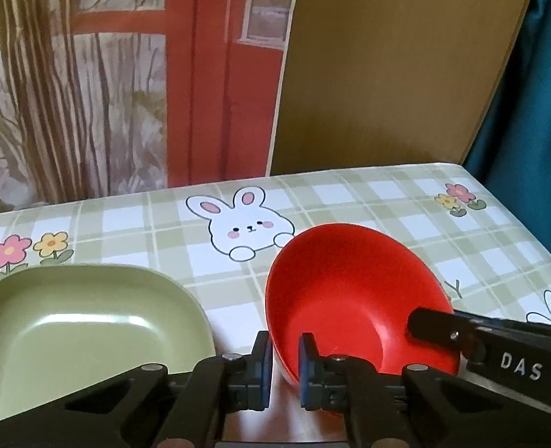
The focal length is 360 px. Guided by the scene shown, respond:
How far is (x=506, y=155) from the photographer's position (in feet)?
1.401

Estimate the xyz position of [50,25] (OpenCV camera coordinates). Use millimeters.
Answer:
(-163, -149, 201)

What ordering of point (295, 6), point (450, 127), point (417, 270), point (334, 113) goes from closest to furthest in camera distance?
1. point (417, 270)
2. point (295, 6)
3. point (334, 113)
4. point (450, 127)

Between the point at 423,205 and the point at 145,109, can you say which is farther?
the point at 423,205

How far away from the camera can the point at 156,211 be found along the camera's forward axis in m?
0.287

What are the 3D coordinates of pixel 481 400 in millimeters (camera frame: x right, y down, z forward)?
(49, 40, 70)

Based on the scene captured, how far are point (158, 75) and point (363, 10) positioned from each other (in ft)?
0.599

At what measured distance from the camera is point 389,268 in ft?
0.668

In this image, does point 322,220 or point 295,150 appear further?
point 295,150

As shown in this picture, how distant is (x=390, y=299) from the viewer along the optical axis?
0.204 meters

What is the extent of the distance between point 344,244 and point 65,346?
0.547 ft

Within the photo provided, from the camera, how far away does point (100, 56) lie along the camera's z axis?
238mm

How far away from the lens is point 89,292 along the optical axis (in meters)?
0.189

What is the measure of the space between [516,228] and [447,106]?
16.1cm

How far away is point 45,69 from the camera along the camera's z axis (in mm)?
224

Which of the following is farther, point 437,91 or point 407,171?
point 407,171

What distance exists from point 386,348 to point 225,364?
0.129 m

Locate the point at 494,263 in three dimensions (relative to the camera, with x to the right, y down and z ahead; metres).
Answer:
(0.203, 0.033, 0.300)

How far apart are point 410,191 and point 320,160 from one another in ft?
0.330

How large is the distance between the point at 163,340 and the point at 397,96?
1.005ft

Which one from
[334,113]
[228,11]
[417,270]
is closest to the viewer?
[417,270]

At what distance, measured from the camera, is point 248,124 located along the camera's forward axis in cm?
33.0

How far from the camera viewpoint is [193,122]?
31.1cm
